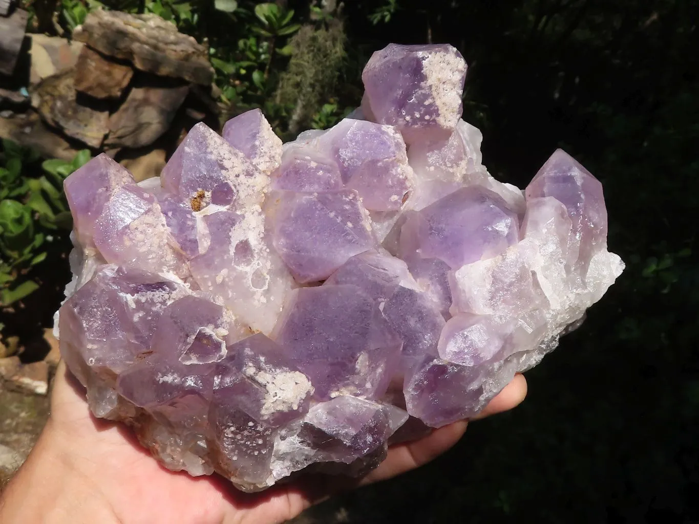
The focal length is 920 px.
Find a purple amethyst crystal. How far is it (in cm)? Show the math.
Location: (325, 279)
Opposite edges: (61, 346), (606, 212)
Size in the image = sqrt((606 - 61)^2 + (346 - 212)^2) = 561 px
True size ≈ 19.5 cm
Depth = focal length * true size / size in the image = 920 * 19.5 / 561 = 32.0 cm
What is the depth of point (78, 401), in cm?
33.9
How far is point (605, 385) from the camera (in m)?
0.45
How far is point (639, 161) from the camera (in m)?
0.45
